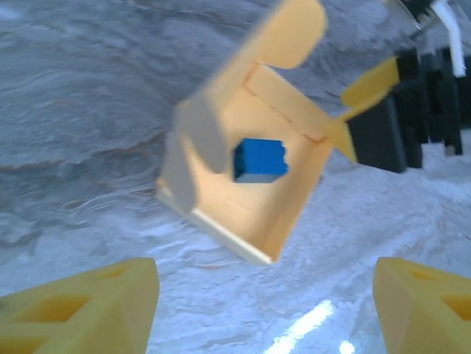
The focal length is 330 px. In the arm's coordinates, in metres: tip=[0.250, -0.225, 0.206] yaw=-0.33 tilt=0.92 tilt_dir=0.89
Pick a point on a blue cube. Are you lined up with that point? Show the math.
Blue cube: at (259, 158)
Where the gripper would land if lowered vertically: (166, 285)
Gap right in the picture ~ 0.062 m
Gap up in the picture ~ 0.102 m
Picture right, in the arm's axes = (cos(yaw), sin(yaw)) = (cos(-0.33), sin(-0.33)) = (0.946, -0.324)
Picture up, in the arm's axes = (-sin(yaw), cos(yaw)) = (0.324, 0.946)
Move = gap right * picture right + gap up * picture up = 0.062 * (0.946, -0.324) + 0.102 * (0.324, 0.946) = (0.092, 0.076) m
New position = tip + move = (0.250, -0.225) + (0.092, 0.076) = (0.342, -0.149) m
Distance to move = sqrt(0.092**2 + 0.076**2) = 0.119 m
Lined up (within 0.02 m)? 0.119 >= 0.02, so no
